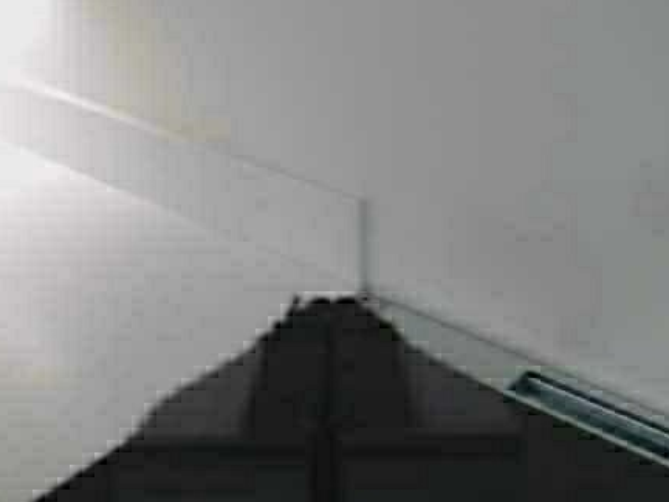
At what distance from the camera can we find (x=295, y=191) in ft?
3.350

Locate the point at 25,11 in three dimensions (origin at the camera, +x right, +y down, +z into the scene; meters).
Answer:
(-0.368, -0.286, 1.202)

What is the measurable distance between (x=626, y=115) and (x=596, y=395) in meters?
0.251

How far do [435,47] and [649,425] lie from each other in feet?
1.201

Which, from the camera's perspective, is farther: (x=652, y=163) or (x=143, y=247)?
(x=143, y=247)

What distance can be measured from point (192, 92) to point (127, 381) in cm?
34.2

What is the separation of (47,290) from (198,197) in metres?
0.204

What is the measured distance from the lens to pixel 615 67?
74.3 cm

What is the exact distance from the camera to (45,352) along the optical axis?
3.005 feet

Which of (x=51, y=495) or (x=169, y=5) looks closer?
(x=51, y=495)

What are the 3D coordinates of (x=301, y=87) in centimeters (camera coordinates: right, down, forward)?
(-3.2, -15.7, 96.0)

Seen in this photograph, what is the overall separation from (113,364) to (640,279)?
464 millimetres

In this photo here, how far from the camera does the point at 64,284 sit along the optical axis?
1027 mm

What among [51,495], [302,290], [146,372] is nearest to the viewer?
[51,495]

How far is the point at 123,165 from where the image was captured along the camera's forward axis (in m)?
1.197

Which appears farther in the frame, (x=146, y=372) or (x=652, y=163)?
(x=146, y=372)

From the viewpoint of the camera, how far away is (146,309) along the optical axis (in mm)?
985

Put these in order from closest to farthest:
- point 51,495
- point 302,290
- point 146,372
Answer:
point 51,495
point 146,372
point 302,290

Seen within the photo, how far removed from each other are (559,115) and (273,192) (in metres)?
0.354

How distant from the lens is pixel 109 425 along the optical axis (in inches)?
32.36

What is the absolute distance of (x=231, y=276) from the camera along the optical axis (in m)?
1.045

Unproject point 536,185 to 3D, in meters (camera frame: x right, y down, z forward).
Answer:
(0.169, -0.055, 0.829)

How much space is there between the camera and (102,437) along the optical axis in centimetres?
80.6
